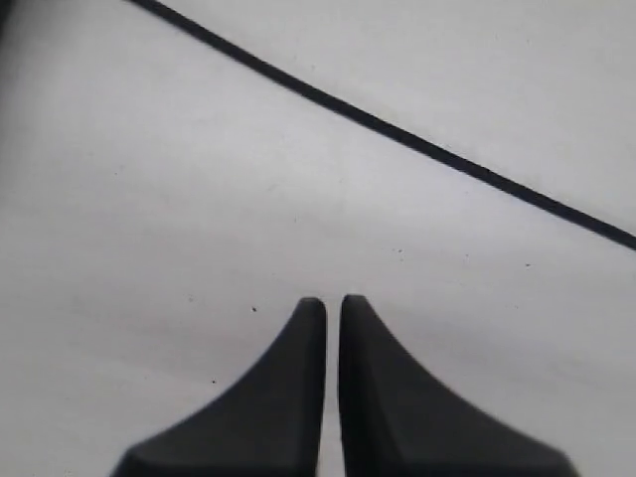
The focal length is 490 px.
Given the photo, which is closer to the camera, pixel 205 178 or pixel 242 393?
pixel 242 393

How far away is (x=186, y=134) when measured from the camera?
25.5 centimetres

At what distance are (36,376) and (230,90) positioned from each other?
0.18m

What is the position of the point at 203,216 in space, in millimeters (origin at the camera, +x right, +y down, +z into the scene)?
(-60, -1, 258)

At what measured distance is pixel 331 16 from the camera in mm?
254

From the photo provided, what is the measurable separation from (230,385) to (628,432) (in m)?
0.22

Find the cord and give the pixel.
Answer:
[397,131]

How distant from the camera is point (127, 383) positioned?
0.26m

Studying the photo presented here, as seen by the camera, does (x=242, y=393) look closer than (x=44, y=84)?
Yes

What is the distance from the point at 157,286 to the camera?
259mm

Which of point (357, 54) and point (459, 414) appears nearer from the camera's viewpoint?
point (459, 414)

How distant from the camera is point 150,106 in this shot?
25.4 centimetres

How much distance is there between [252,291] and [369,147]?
98 millimetres

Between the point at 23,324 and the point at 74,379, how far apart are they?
3.9cm

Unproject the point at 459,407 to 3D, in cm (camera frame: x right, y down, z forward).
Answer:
(2.0, 2.7, 6.9)

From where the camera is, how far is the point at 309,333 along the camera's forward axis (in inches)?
3.72

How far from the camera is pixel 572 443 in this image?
270 millimetres

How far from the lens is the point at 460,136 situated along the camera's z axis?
258mm
